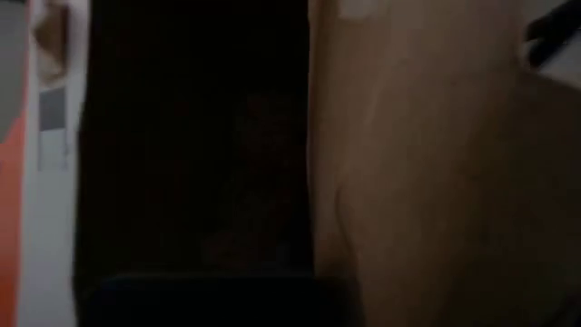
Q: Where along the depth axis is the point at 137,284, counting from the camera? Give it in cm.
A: Around 3.5 cm
